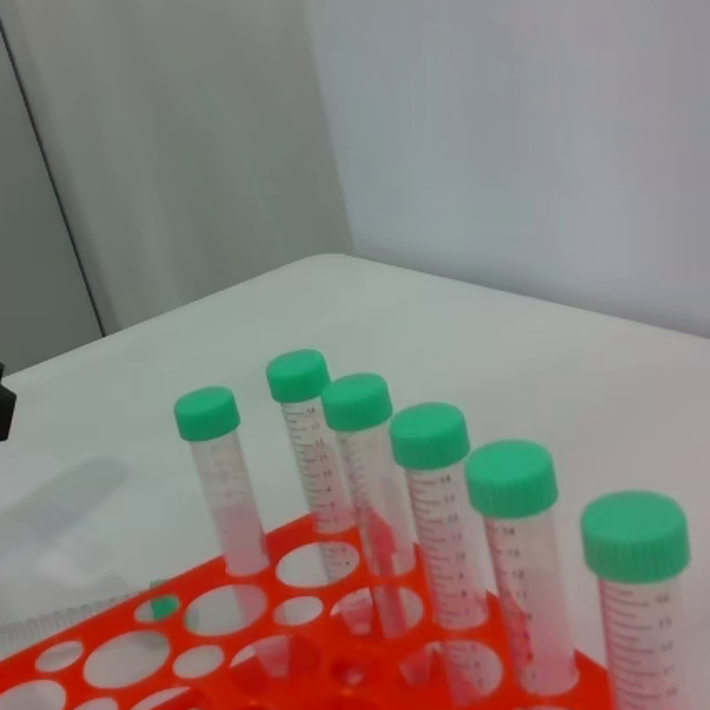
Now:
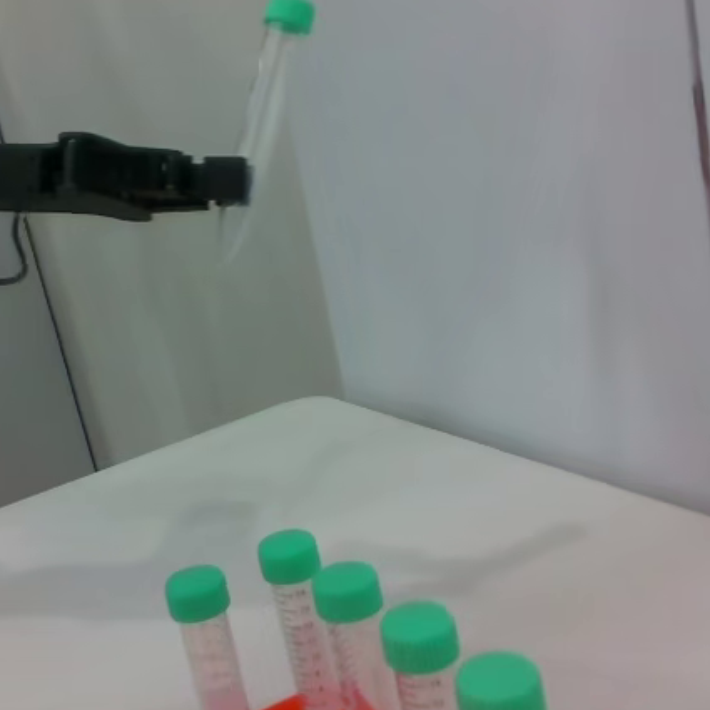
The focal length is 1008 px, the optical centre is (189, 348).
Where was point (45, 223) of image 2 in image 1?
[45, 97]
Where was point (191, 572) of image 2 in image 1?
[201, 393]
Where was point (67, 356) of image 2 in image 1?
[74, 236]
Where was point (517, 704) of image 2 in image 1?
[528, 484]
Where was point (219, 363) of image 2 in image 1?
[227, 232]
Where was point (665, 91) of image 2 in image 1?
out of view
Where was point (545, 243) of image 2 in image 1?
[559, 71]
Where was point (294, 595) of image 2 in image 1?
[304, 413]
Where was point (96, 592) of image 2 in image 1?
[110, 445]
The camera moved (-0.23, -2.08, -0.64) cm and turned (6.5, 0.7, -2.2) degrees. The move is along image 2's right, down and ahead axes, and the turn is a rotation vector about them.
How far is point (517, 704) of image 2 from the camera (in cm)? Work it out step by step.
Match in image 1: (528, 484)
Lens distortion: small
Without the rotation = (528, 484) rotated by (-6.5, -0.7, 2.2) degrees = (514, 615)
Shift in y = 615 - 704 = -89 px
Pixels from centre = 615 - 348 = 267 px
Depth = (focal length * move down - pixels from centre * move ahead) / shift = (1008 * (-2.08) - 267 * (-0.64)) / (-89) = (-2096.64 - (-170.88)) / (-89) = -1925.76 / (-89) = 21.6 cm
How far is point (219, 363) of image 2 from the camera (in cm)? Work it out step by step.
Match in image 1: (227, 232)
Lens distortion: small
Without the rotation = (227, 232) rotated by (-6.5, -0.7, 2.2) degrees = (217, 348)
Shift in y = 348 - 363 = -15 px
Pixels from centre = 348 - 348 = 0 px
Depth = (focal length * move down - pixels from centre * move ahead) / shift = (1008 * (-2.08) - 0 * (-0.64)) / (-15) = (-2096.64 - 0) / (-15) = -2096.64 / (-15) = 139.8 cm
